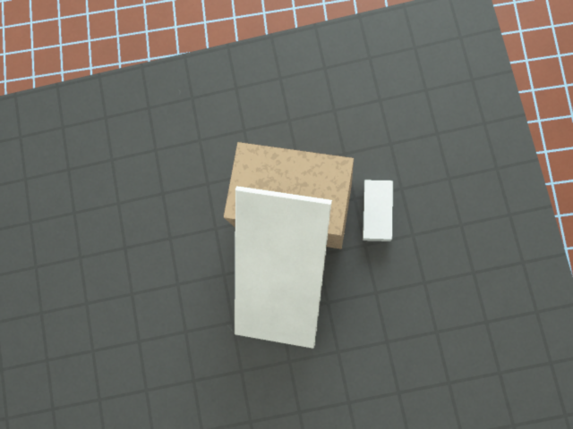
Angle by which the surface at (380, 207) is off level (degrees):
0
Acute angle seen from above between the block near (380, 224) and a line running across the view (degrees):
87
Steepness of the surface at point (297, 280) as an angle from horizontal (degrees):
45
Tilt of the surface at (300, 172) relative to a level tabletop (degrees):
0
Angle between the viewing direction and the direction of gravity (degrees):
11
